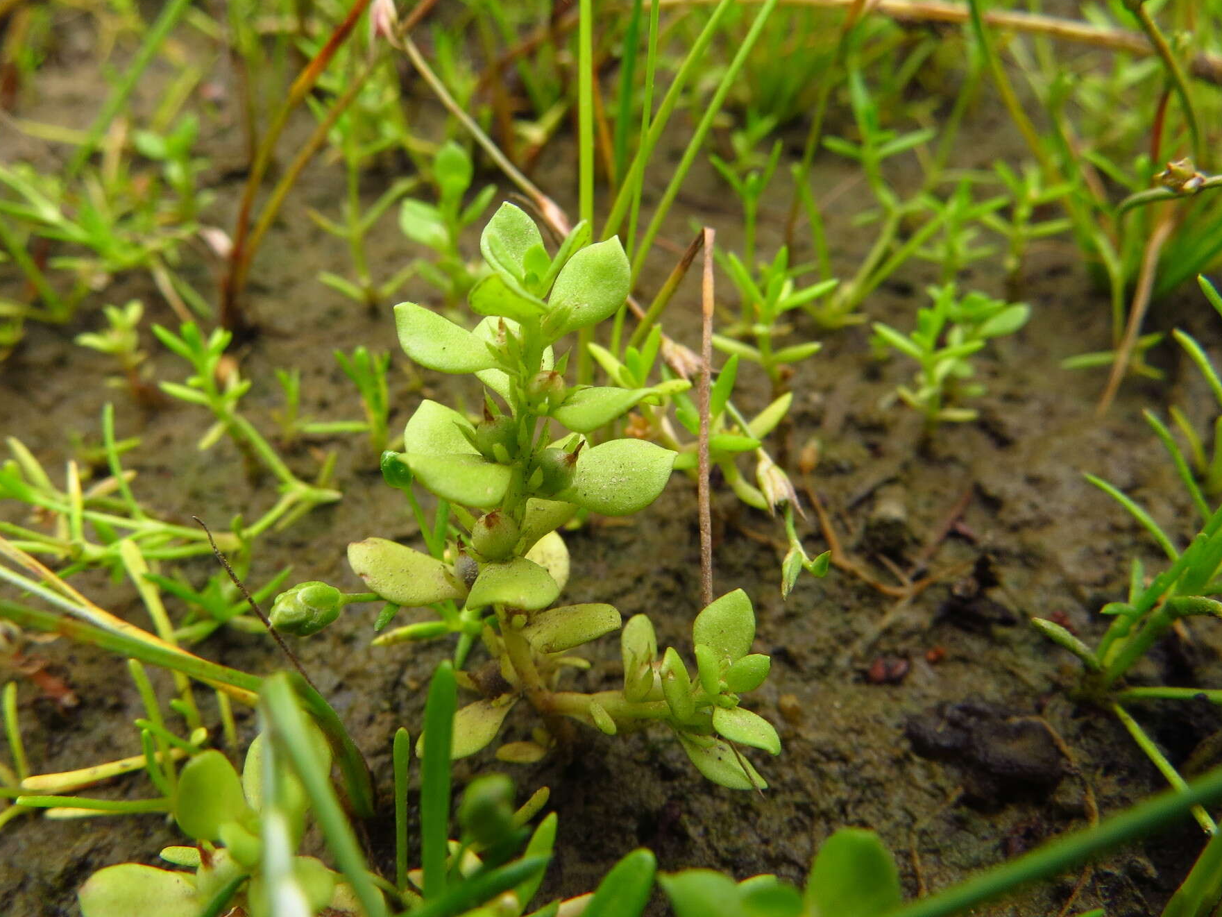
### i need the depth for the pale green leaf near 402,573
Reply in plain English.
From where the picture was taken, the pale green leaf near 402,573 is about 1.9 inches away.

### i need the depth for the green stem near 1163,765
Reply in plain English.
From where the picture was taken, the green stem near 1163,765 is about 2.1 inches away.

### i need the depth for the succulent-like leaf near 607,404
Reply in plain English.
From where the picture was taken, the succulent-like leaf near 607,404 is about 1.8 inches away.

### i need the depth for the chaffweed plant near 527,515
Reply in plain English.
From where the picture was taken, the chaffweed plant near 527,515 is about 2.0 inches away.

### i need the depth for the spot at 584,756
Reply in plain English.
From where the picture was taken, the spot at 584,756 is about 2.2 inches away.

